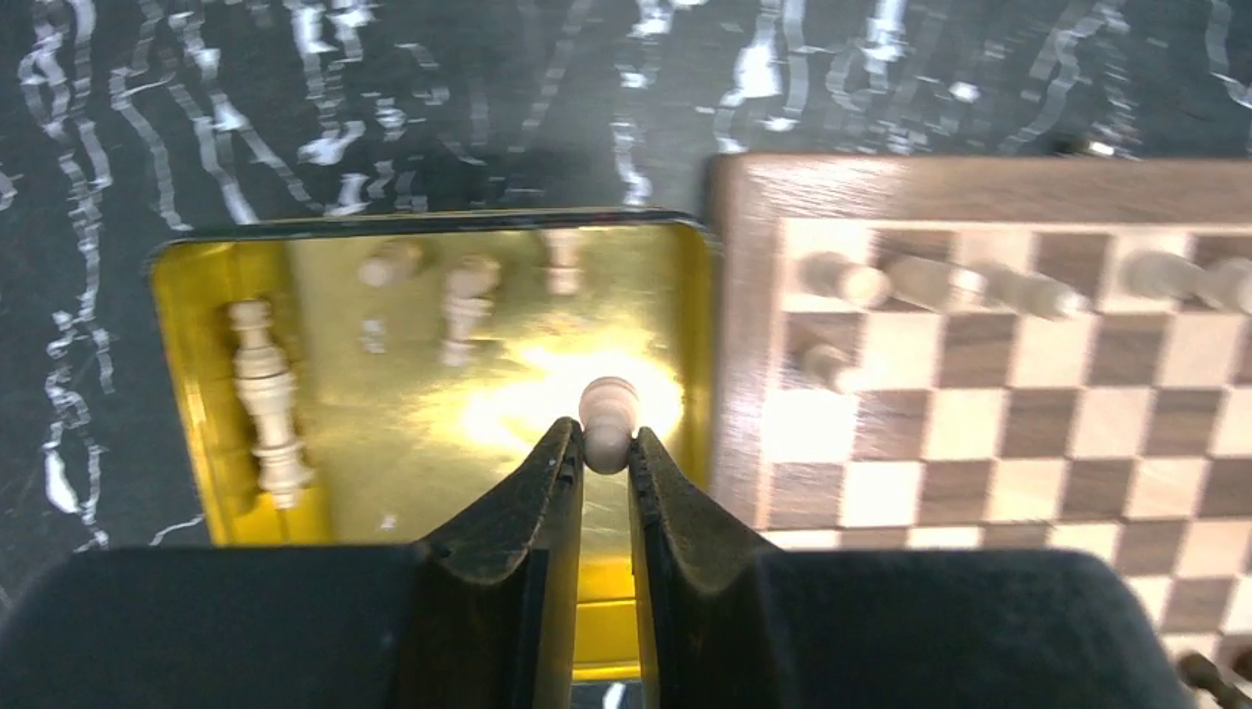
Comparing the chessboard and the cream pawn, the more distant object is the chessboard.
